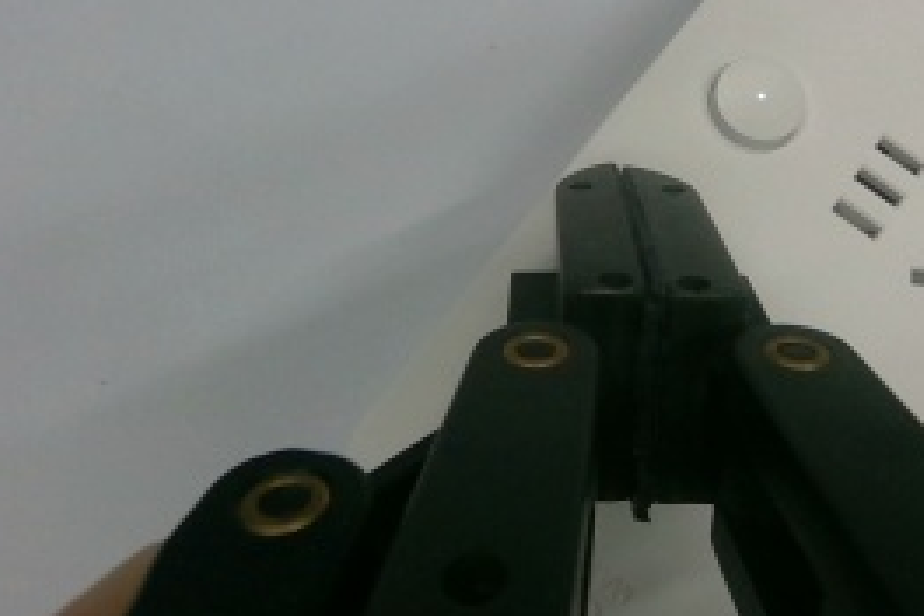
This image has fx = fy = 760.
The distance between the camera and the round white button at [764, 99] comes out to 4.8 inches.
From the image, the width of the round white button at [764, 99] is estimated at 0.6 inches.
